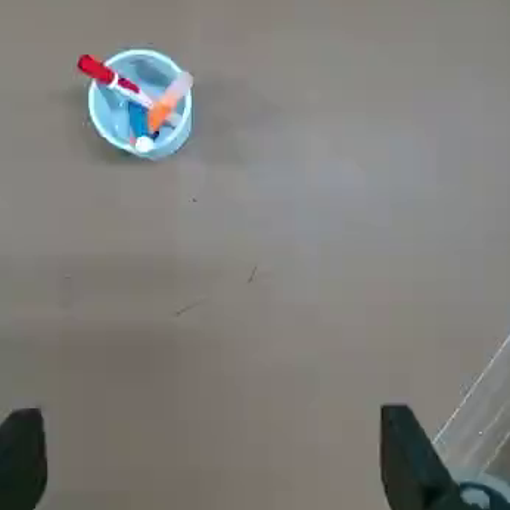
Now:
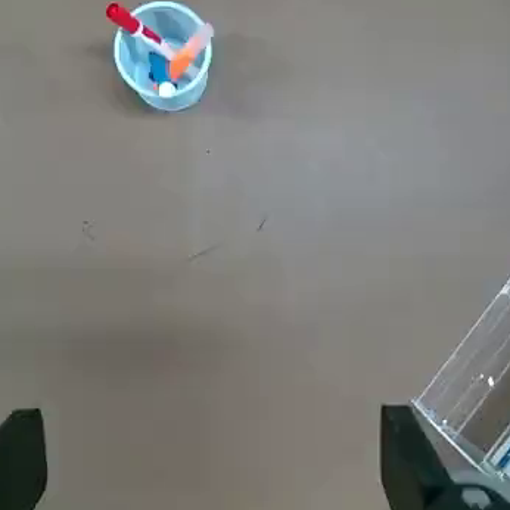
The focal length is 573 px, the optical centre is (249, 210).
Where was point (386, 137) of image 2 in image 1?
[381, 179]
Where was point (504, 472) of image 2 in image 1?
out of view
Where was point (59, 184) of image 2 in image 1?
[39, 239]
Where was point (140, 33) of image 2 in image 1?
[116, 84]
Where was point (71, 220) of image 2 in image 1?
[52, 275]
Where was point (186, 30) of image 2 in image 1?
[165, 76]
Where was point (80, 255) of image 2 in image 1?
[62, 312]
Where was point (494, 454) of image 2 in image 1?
out of view
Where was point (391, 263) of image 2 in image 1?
[390, 312]
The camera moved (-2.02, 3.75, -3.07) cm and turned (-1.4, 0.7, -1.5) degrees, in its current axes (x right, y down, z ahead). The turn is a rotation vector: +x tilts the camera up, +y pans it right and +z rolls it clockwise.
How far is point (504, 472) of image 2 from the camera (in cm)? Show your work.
Match in image 1: out of view, so can't triangulate
Depth ≈ 53.3 cm
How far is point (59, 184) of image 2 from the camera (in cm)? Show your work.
Match in image 1: (39, 239)
Lens distortion: small
With the camera's turn undone = (39, 239) rotated by (1.4, -0.7, 1.5) degrees = (31, 219)
Disparity in y = 219 - 184 = 35 px
Pixels from centre = 219 - 210 = 9 px
Depth = (focal length * move down - pixels from centre * move ahead) / disparity = (573 * 3.75 - 9 * (-3.07)) / 35 = (2148.75 - (-27.63)) / 35 = 2176.38 / 35 = 62.2 cm
